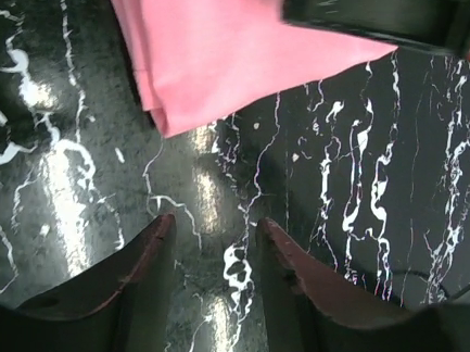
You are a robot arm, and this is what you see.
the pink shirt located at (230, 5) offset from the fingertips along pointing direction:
0.131 meters
